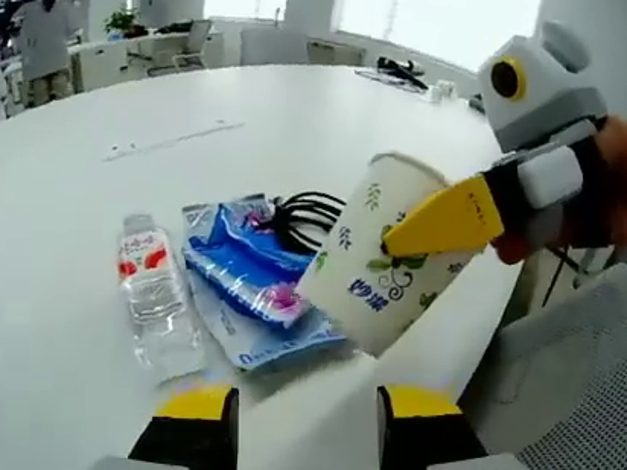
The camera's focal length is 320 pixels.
Is the paper cup at (382, 274) or the point at (232, 225) the nearer one?
A. the paper cup at (382, 274)
B. the point at (232, 225)
A. the paper cup at (382, 274)
the point at (419, 198) vs the point at (312, 438), which is further away
A. the point at (419, 198)
B. the point at (312, 438)
B. the point at (312, 438)
Which lies at a shorter distance from the camera: the point at (178, 276) or the point at (478, 228)?
A. the point at (478, 228)
B. the point at (178, 276)
A. the point at (478, 228)
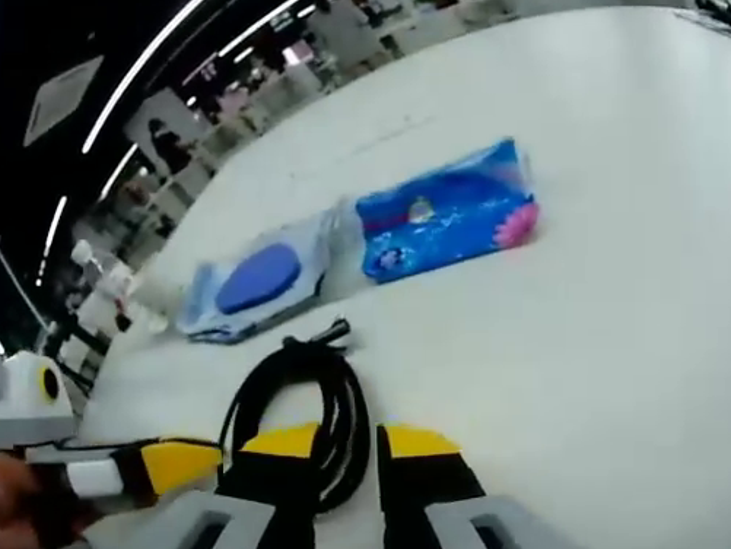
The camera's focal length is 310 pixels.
Is the wipes pack at (258, 282) or the blue packet at (445, 225) the nearer one?
A. the wipes pack
B. the blue packet
B. the blue packet
the point at (117, 291) vs the point at (159, 170), which is further away
A. the point at (159, 170)
B. the point at (117, 291)
A. the point at (159, 170)
Which lies at a shorter distance from the camera: the point at (94, 219) or the point at (241, 294)?
A. the point at (241, 294)
B. the point at (94, 219)
A. the point at (241, 294)
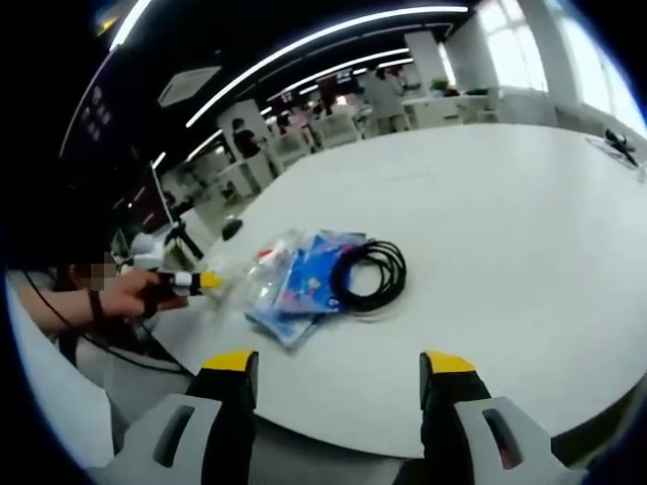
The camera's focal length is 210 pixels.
Is the bottle at (259, 278) or the point at (474, 99) the nearer one?
A. the point at (474, 99)
B. the bottle at (259, 278)
B. the bottle at (259, 278)
the point at (197, 336) vs the point at (297, 105), which is further away
A. the point at (197, 336)
B. the point at (297, 105)
B. the point at (297, 105)
Which lies at a shorter distance from the camera: the point at (407, 273) or the point at (471, 103)?
A. the point at (407, 273)
B. the point at (471, 103)
A. the point at (407, 273)
